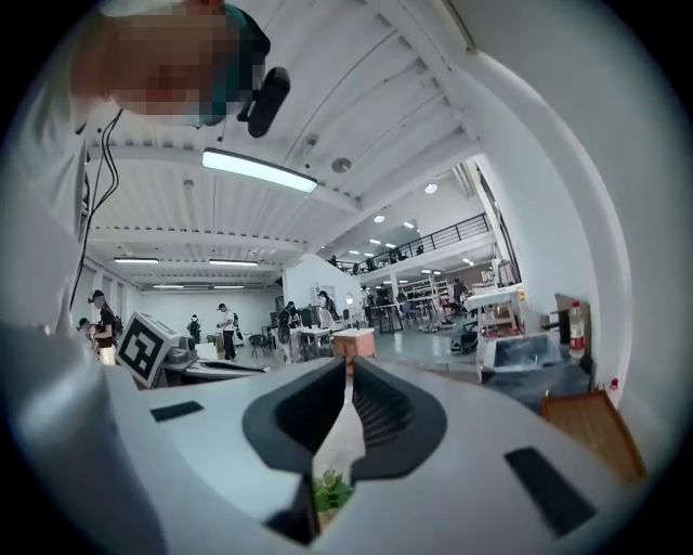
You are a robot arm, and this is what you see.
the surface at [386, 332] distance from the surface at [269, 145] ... 15.4 feet
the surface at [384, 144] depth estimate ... 5.3 feet
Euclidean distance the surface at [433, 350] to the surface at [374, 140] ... 10.1 feet
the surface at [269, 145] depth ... 4.5 feet
